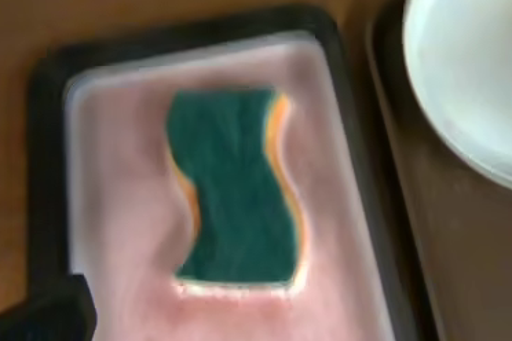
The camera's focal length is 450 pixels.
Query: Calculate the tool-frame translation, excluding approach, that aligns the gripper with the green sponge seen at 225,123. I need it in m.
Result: left by 0.053; down by 0.034
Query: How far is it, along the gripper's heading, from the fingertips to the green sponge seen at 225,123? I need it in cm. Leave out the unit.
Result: 16.7
